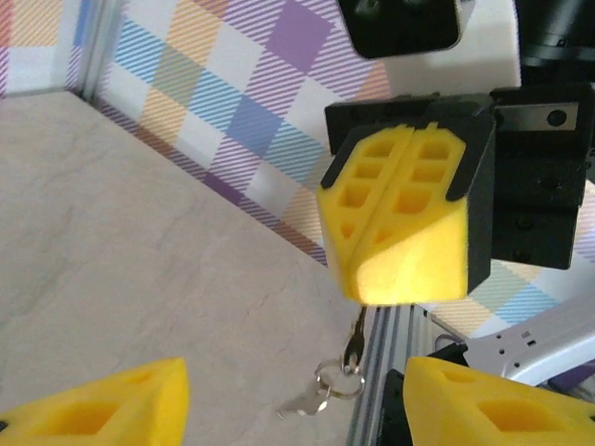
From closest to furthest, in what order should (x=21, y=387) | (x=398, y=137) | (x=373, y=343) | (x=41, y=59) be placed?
(x=398, y=137) < (x=21, y=387) < (x=373, y=343) < (x=41, y=59)

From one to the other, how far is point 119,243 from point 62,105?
35.1 cm

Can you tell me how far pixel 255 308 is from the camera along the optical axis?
1.810ft

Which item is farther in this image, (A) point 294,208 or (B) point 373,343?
(A) point 294,208

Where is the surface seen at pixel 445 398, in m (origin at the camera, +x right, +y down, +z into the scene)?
(0.027, 0.032, 0.070)

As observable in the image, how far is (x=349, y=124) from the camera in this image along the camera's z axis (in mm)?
177

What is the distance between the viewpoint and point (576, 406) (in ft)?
0.219

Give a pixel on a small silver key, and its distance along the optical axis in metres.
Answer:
(308, 403), 0.468 metres

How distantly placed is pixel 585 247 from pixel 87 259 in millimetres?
759

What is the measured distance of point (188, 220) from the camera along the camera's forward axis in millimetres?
627

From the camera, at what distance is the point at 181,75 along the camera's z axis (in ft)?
2.442

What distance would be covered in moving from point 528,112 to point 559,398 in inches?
4.29

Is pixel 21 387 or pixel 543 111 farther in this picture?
pixel 21 387

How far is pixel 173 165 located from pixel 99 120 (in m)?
0.159

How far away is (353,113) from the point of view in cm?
17.3

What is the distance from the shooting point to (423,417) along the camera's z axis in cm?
8.2

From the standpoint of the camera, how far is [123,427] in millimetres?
62

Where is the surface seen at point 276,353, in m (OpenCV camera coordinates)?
(-0.027, 0.170, 0.509)

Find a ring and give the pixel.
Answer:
(339, 380)
